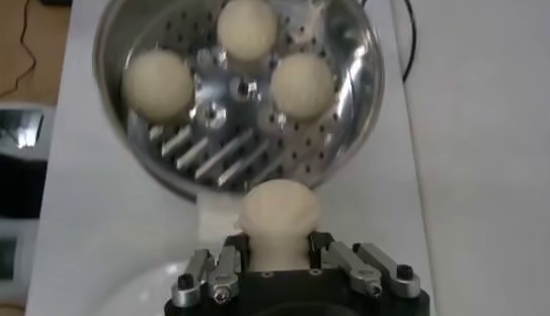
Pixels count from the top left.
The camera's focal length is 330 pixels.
point (170, 137) depth value: 0.379 m
distance from camera to the steamer at (361, 74): 0.387 m
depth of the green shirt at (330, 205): no green shirt visible
